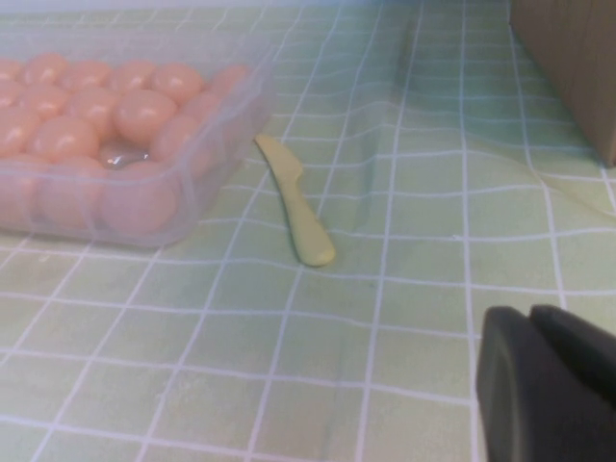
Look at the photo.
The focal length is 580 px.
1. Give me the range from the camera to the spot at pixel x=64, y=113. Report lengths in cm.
45.9
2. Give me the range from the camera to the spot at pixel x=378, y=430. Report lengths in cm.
25.5
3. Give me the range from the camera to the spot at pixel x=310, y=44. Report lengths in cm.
62.0
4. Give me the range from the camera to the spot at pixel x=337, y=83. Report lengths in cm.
53.7
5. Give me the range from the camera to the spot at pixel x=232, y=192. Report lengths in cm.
41.0
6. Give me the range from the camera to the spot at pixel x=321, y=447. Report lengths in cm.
25.2
